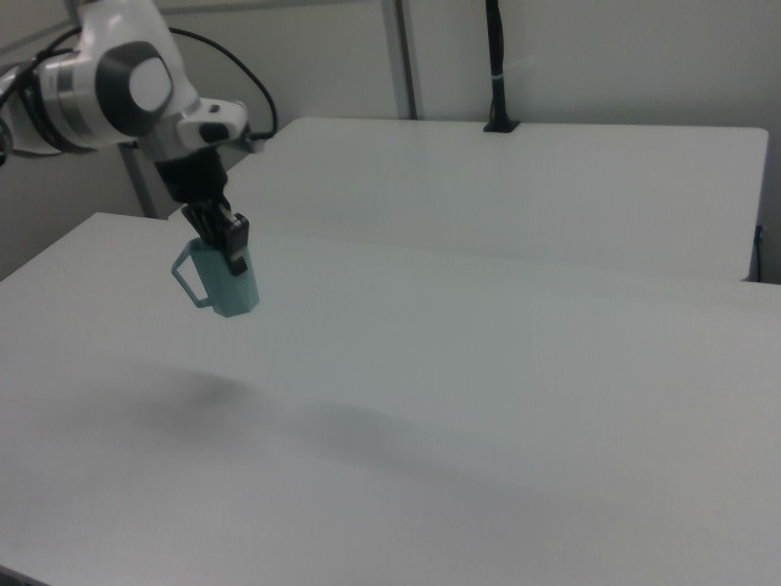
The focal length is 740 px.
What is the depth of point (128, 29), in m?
0.772
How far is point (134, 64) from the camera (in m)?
0.745
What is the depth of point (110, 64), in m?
0.731
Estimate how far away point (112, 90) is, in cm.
72.7
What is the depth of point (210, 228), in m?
0.936
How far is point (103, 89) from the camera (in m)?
0.723
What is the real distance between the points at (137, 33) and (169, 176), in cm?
16.9
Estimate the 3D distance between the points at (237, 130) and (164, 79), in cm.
10.0
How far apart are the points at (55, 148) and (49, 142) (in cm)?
1.1
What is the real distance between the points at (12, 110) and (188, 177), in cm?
19.9
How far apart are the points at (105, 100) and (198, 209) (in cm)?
23.3
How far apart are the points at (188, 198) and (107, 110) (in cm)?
18.1
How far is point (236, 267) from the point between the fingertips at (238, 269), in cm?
1.6
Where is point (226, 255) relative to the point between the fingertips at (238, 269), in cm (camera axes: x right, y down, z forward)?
-1.0, -1.7, -2.8
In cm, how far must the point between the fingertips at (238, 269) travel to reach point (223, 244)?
5.5
